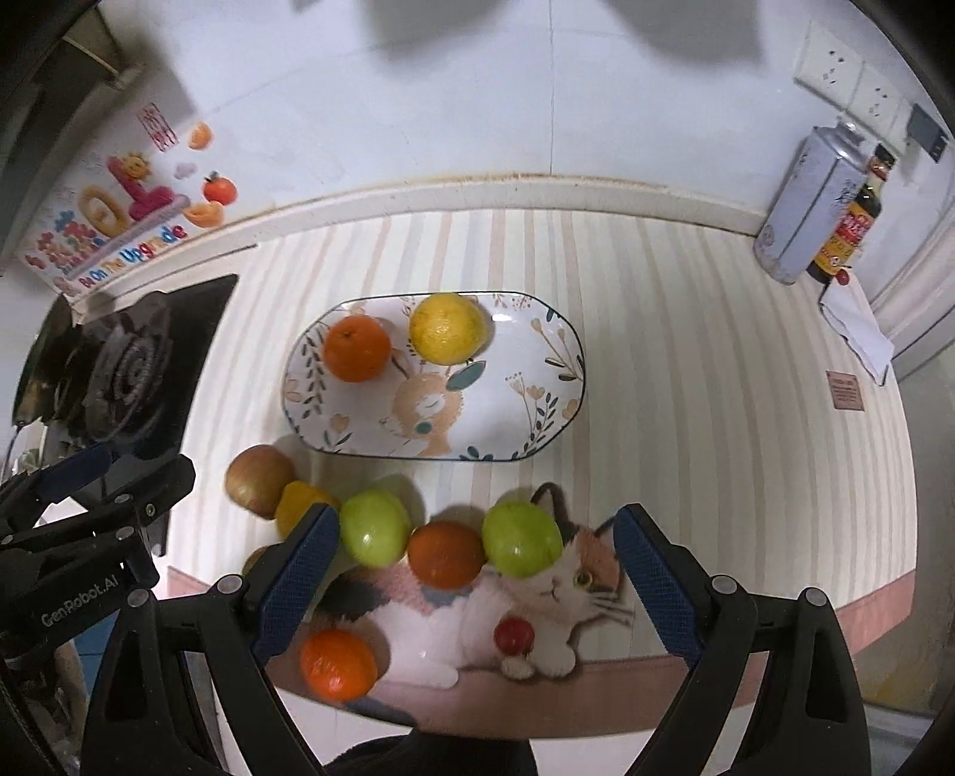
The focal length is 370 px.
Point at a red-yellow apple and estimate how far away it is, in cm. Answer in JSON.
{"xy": [259, 481], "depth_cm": 26.3}
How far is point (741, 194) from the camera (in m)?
0.32
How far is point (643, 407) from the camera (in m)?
0.30
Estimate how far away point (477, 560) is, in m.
0.24
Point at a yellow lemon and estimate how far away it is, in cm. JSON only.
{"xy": [447, 329], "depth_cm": 28.2}
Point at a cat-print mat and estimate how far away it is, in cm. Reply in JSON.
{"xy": [537, 609], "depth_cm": 25.6}
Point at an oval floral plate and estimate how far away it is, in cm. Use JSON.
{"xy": [537, 370], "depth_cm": 31.7}
